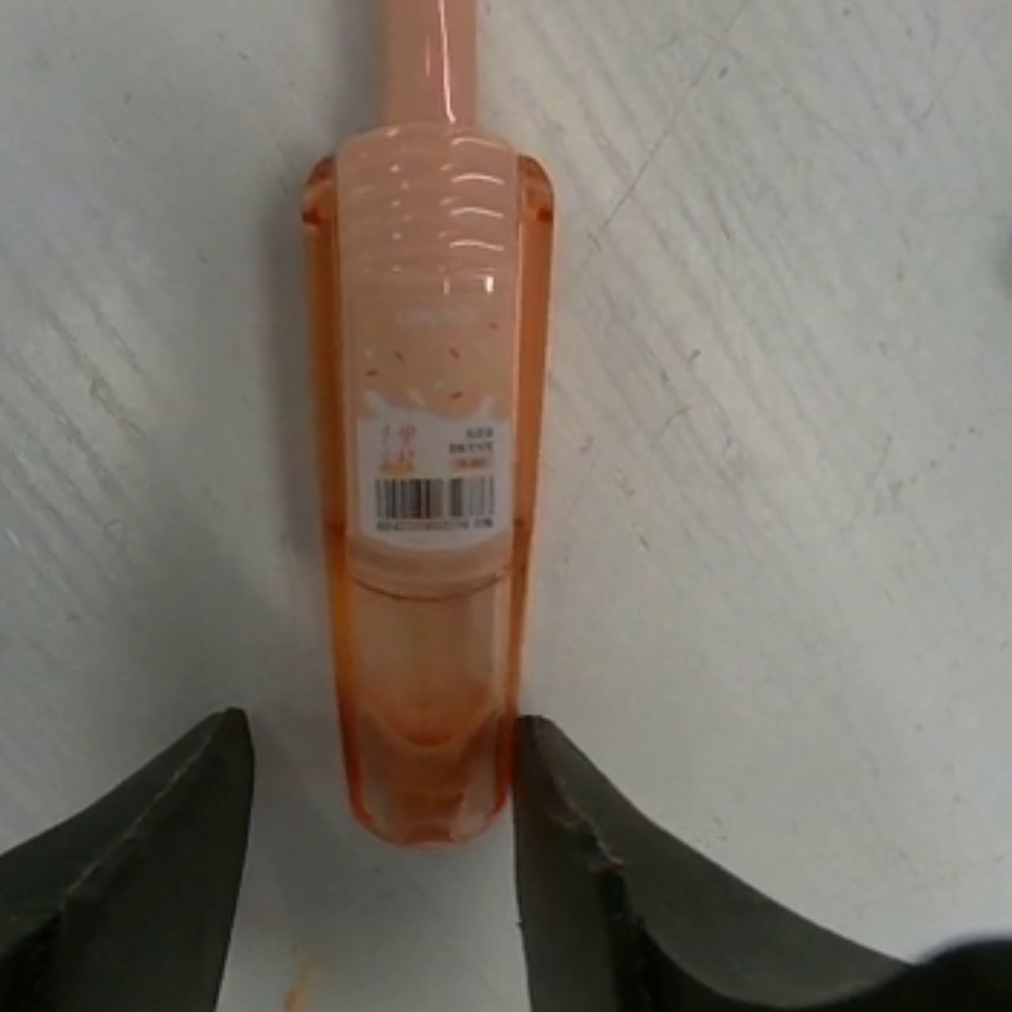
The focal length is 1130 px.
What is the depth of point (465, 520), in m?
0.13
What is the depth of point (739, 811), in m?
0.16
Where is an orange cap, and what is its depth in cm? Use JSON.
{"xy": [442, 36], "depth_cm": 11.4}
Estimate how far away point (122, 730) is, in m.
0.15
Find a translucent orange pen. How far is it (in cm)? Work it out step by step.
Location: (431, 223)
Endpoints: (315, 376), (543, 376)
Apparent span = 543 − 315 = 228 px
Actual span ≈ 2.5 cm
Depth = focal length × actual span ÷ apparent span = 1130 × 2.5 ÷ 228 = 12.4 cm
